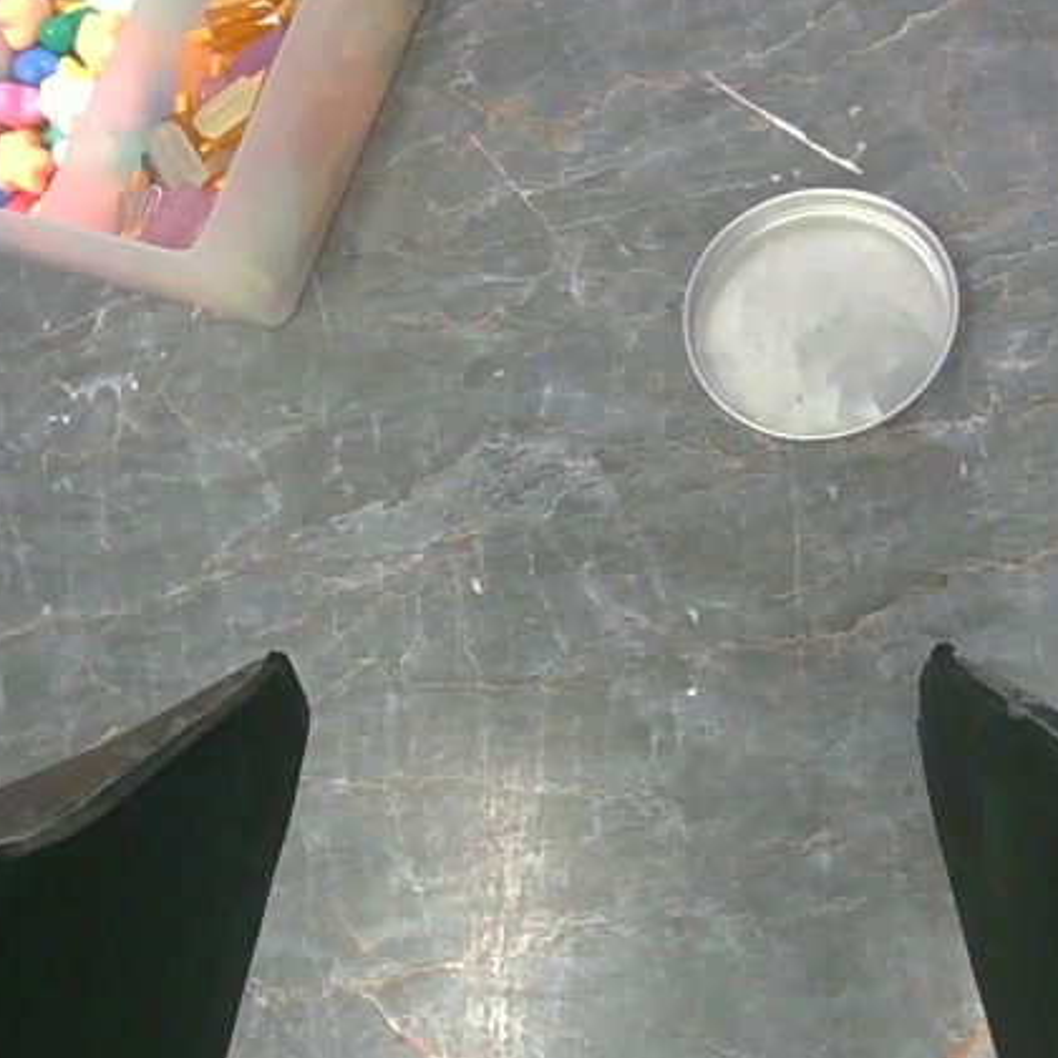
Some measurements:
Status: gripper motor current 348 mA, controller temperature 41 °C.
Operator: The round silver lid at <819, 316> — how wide is it in reality (cm)? No need to be exact.
Robot: 9 cm
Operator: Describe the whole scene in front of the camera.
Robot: A grey, marble-patterned surface with pale and rusty veins fills most of the view, with a shallow round metal lid or dish at the upper right. A translucent divided box of colourful bead-like pieces is partly visible in the top left corner. Two dark gripper fingers reach in from the bottom left and bottom right.
Operator: From this vantage point, how far off is the candies at <39, 54> (cm)? No need to be exact.
Robot: 41 cm
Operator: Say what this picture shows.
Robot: The picture shows a gripper's two dark fingers over a grey veined surface with a round metal lid or dish and part of a box of colourful small pieces.
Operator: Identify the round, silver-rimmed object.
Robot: It looks like a shallow metal lid or dish.
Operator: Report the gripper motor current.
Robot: 348 mA
